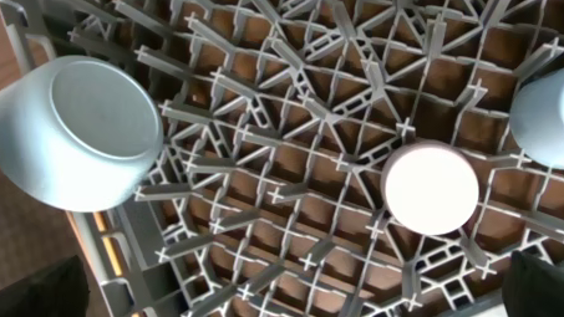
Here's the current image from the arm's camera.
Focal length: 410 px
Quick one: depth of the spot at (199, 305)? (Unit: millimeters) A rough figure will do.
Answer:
333 millimetres
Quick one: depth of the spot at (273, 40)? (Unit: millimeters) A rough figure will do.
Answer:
305 millimetres
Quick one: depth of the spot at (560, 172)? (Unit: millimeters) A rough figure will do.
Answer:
317 millimetres
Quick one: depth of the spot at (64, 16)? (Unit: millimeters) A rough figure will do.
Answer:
446 millimetres
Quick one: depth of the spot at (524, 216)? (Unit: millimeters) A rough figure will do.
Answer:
307 millimetres
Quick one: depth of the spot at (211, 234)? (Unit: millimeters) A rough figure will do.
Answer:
400 millimetres
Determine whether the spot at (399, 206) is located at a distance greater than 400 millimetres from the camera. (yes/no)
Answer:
no
